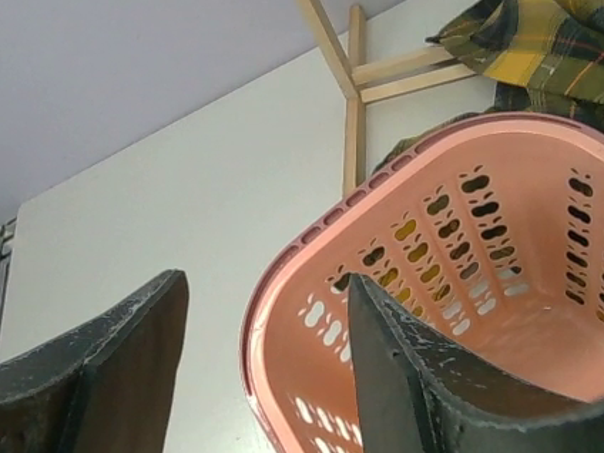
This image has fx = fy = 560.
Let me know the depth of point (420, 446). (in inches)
around 3.1 in

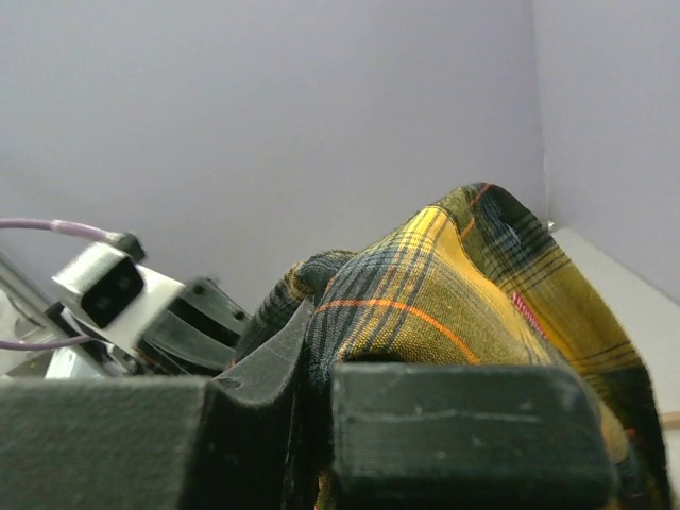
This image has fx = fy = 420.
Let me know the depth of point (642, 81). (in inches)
around 23.3 in

